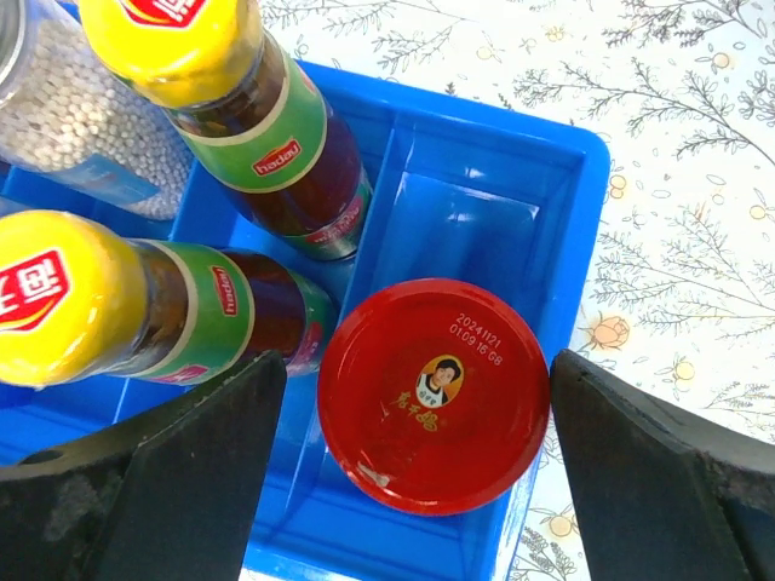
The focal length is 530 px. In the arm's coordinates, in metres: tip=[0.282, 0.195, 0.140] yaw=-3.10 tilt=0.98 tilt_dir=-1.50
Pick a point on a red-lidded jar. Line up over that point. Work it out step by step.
Red-lidded jar: pixel (434, 396)
Where the gripper would land: (413, 360)
Gap right in the picture ≈ 0.006 m
Gap up in the picture ≈ -0.010 m
Picture right, in the arm's axes = (cos(yaw), sin(yaw)) = (cos(-3.10), sin(-3.10)) = (-0.999, -0.042)
Picture up, in the arm's axes = (-sin(yaw), cos(yaw)) = (0.042, -0.999)
Move = gap right · picture right + gap up · picture up = 0.006 · (-0.999, -0.042) + (-0.010) · (0.042, -0.999) = (-0.006, 0.010) m
Goal = tip + move = (0.282, 0.195) + (-0.006, 0.010) = (0.276, 0.205) m
Distance to move = √((-0.006)² + 0.010²) = 0.012 m
Lined up already (within 0.02 m)? 0.012 < 0.02, so yes
